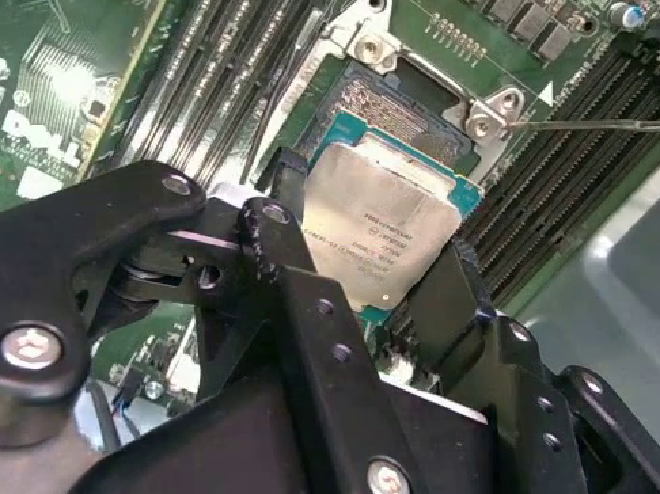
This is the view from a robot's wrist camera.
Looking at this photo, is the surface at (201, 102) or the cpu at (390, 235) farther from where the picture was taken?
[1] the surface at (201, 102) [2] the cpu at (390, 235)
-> [1] the surface at (201, 102)
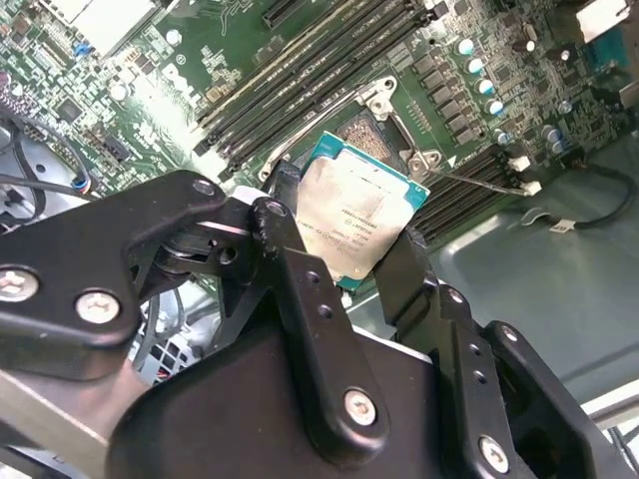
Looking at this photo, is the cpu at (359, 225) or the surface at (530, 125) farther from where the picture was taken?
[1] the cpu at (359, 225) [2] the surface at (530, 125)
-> [2] the surface at (530, 125)
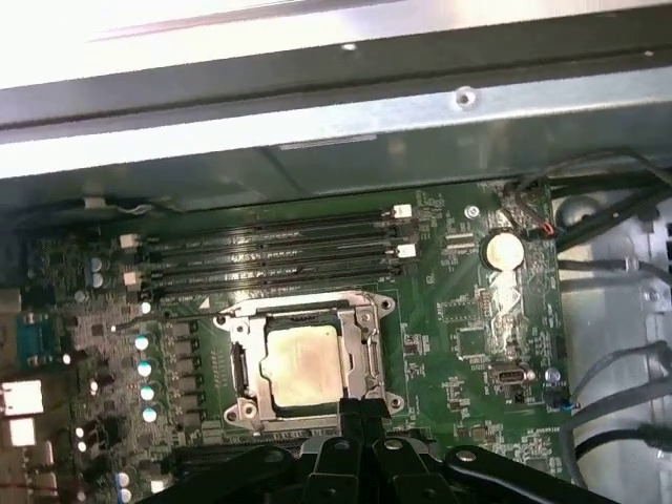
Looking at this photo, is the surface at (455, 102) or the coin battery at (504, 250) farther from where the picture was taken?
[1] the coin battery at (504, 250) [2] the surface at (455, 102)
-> [1] the coin battery at (504, 250)
